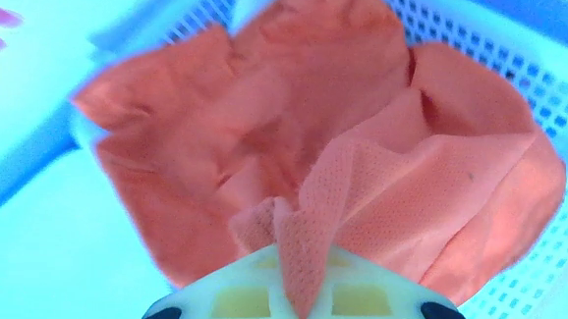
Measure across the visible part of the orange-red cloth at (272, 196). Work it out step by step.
Actual size ≈ 25.1 cm
Opposite edges: (172, 280), (450, 49)
Size in the image = √((450 - 172)² + (280 - 49)²) = 361 px
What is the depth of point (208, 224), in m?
0.281
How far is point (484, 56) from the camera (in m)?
0.270
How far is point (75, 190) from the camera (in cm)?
30.3
